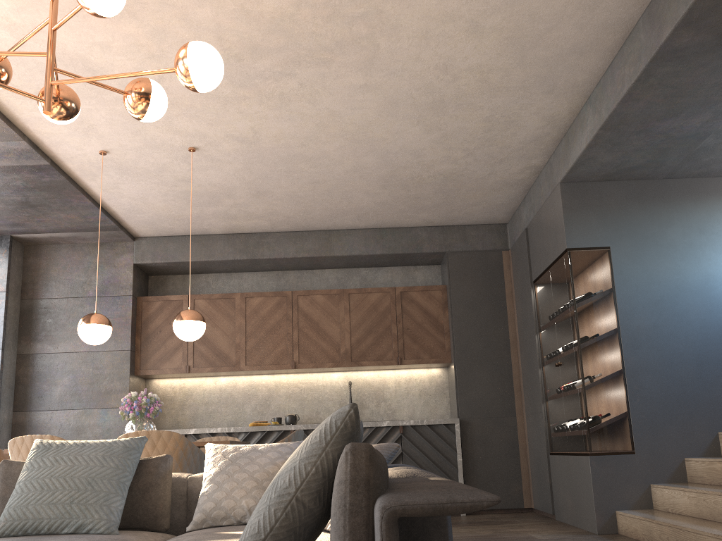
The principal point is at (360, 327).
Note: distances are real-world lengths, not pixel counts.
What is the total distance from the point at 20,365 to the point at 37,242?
1.33 meters

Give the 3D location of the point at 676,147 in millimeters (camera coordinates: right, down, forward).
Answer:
(2308, -1317, 4554)

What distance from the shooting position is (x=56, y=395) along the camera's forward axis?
6.46 metres

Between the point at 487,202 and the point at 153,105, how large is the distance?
4.11 metres

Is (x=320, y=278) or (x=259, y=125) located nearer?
(x=259, y=125)

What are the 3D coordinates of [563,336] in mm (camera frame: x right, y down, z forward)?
(1681, 74, 5183)

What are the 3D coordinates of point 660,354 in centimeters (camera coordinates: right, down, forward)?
(231, 21, 481)

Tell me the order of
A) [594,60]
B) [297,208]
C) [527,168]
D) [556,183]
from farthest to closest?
[297,208]
[527,168]
[556,183]
[594,60]

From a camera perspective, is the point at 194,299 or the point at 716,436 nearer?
the point at 716,436

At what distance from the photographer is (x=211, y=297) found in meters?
6.81

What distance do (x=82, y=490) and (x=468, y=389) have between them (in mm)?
4479

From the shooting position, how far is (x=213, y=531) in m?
2.45

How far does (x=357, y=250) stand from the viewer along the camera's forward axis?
6.77 metres

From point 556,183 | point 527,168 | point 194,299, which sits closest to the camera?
point 556,183

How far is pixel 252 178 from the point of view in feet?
18.0

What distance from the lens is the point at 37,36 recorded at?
3544 millimetres

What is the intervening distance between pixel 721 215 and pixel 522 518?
3.11 meters

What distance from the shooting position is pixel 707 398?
4745 mm

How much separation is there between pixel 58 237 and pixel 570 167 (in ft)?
16.9

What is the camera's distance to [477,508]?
1.24m

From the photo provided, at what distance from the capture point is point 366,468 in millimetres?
1350

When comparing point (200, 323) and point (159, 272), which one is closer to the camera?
point (200, 323)

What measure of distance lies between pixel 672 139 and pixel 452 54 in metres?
1.78
